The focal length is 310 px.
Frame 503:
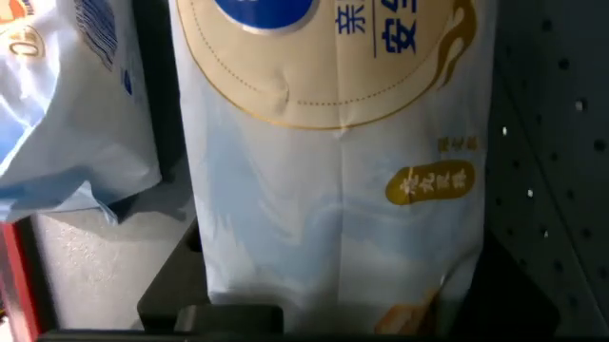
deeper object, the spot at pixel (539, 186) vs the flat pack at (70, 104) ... spot at pixel (539, 186)
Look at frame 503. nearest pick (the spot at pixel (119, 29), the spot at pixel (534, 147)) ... spot at pixel (119, 29)
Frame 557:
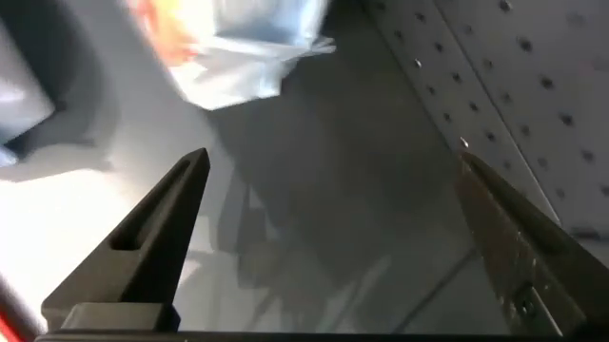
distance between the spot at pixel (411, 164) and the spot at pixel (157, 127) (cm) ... 18.7
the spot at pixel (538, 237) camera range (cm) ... 8.3
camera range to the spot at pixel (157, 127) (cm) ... 19.0
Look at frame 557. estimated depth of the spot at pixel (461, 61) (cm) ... 20.7
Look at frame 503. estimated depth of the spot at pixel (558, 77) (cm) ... 17.7
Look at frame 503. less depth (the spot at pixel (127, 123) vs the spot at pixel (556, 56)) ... spot at pixel (127, 123)
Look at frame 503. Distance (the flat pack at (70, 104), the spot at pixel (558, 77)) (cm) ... 23.3
